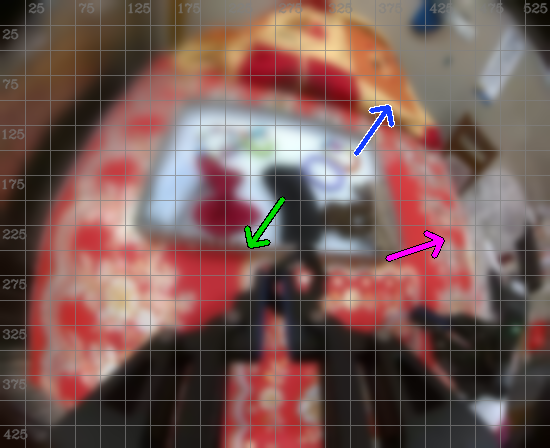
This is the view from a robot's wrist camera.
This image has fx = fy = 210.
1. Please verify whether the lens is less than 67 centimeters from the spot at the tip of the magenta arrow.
yes
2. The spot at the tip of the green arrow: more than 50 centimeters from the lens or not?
no
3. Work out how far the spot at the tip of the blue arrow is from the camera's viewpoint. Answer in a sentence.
The spot at the tip of the blue arrow appears at a camera distance of 40.8 centimeters.
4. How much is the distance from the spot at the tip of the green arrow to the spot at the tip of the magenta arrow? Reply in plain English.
Straight-line distance, the spot at the tip of the green arrow to the spot at the tip of the magenta arrow: 39.2 centimeters.
